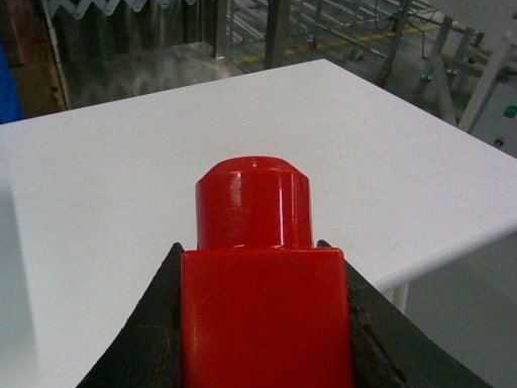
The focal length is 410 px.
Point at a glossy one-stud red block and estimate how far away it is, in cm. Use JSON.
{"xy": [267, 340], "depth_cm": 7.3}
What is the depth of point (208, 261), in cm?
7.6
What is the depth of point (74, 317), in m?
0.361
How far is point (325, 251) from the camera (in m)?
0.076
